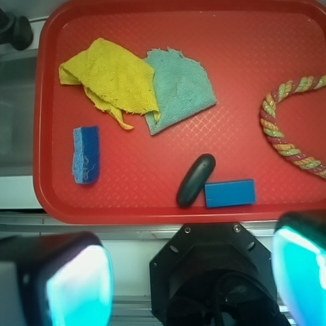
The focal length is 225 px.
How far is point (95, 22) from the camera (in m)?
0.288
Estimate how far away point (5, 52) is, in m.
0.305
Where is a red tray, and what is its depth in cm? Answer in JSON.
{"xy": [259, 40], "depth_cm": 28.8}
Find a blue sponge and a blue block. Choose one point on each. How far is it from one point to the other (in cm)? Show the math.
Blue sponge: pixel (85, 154), depth ≈ 26.1 cm
Blue block: pixel (230, 193), depth ≈ 26.3 cm
Gap in the image plane ≈ 17.6 cm
Depth gap = 26.3 − 26.1 = 0.2 cm
Total distance = √(gap in the image plane² + depth gap²) = √(17.6² + 0.2²) = 17.6 cm
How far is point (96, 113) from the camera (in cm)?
28.2
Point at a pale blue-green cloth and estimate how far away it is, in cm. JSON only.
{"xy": [181, 84], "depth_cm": 27.6}
